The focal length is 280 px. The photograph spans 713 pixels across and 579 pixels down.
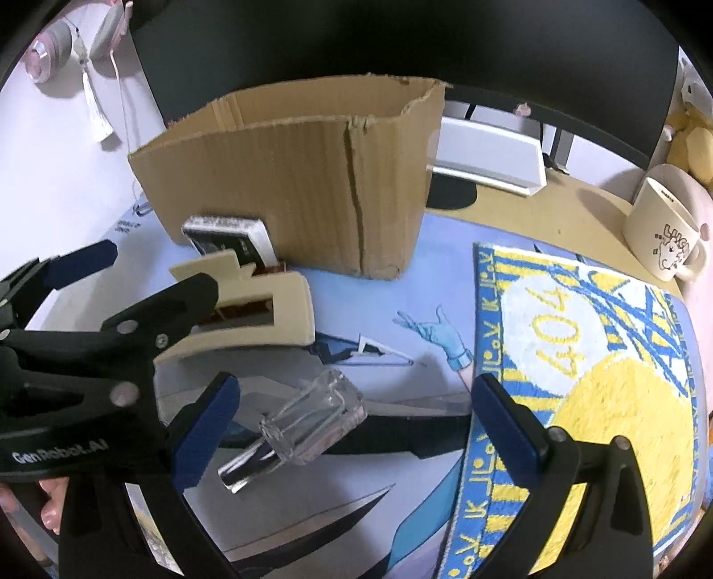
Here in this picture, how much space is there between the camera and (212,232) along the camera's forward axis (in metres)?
0.154

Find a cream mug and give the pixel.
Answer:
[664,240]

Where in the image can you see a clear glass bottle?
(307, 423)

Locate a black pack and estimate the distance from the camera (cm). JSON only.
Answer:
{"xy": [231, 240], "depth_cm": 15.5}

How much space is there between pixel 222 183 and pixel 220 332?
8.6 cm

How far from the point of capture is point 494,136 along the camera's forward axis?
206 mm

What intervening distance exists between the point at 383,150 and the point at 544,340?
0.469 ft

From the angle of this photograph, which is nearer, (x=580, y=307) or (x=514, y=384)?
(x=514, y=384)

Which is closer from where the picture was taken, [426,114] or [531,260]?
[426,114]

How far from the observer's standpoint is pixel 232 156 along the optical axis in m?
0.122

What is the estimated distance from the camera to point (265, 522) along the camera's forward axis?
0.315 ft

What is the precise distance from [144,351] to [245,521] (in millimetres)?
102

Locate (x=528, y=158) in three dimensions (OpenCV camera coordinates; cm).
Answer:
(17.1, -13.6, 20.5)

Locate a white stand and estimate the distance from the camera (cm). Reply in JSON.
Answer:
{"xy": [486, 156], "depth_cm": 22.4}

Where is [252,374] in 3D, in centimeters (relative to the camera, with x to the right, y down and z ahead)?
(-5.9, 4.4, 14.7)

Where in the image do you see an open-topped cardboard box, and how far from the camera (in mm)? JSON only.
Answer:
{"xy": [289, 178], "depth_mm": 126}

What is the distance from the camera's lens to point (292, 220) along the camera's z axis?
0.151 metres

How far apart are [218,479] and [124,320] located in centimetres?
10.0

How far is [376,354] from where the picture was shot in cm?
15.0

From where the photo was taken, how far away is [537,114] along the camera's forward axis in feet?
0.545

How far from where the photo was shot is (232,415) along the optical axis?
92 mm

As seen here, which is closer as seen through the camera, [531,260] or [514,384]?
[514,384]
